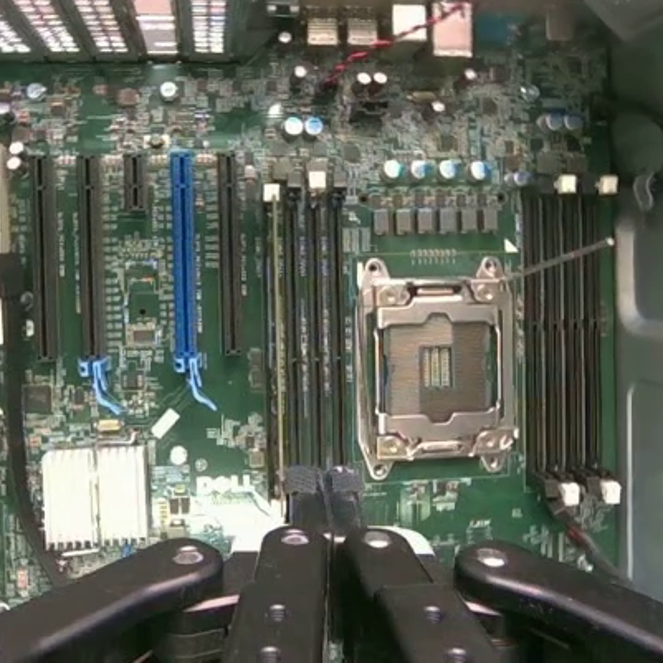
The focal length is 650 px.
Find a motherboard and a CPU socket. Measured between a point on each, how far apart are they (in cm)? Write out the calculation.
Motherboard: pixel (283, 253), depth ≈ 29.7 cm
CPU socket: pixel (434, 336), depth ≈ 30.4 cm
Offset in the image plane ≈ 8.0 cm
Depth offset = 30.4 - 29.7 = 0.7 cm
Straight-line distance = sqrt(offset in the image plane^2 + depth offset^2) = sqrt(8.0^2 + 0.7^2) = 8.0 cm
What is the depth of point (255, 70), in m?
0.298
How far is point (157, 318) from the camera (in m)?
0.294
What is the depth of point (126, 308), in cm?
29.3
